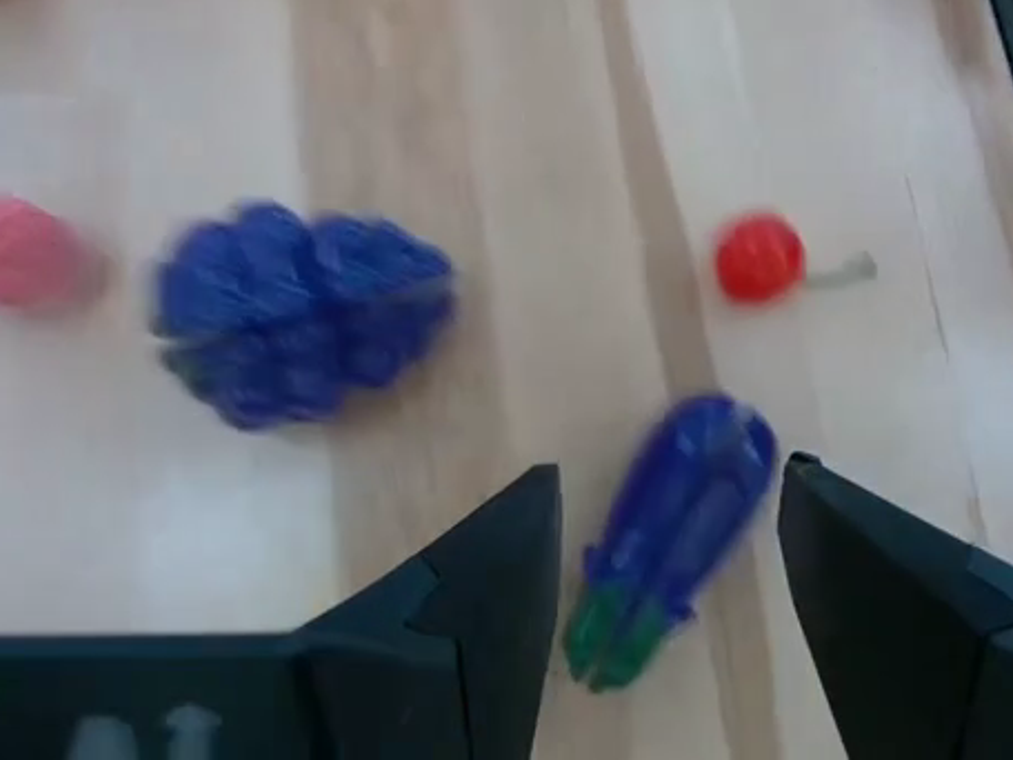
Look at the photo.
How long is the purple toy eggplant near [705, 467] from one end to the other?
2.9 inches
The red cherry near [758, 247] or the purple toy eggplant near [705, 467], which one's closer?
The purple toy eggplant
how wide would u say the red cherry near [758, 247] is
0.9 inches
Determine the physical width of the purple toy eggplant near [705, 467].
1.0 inches
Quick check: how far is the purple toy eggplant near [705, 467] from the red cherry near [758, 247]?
2.5 inches
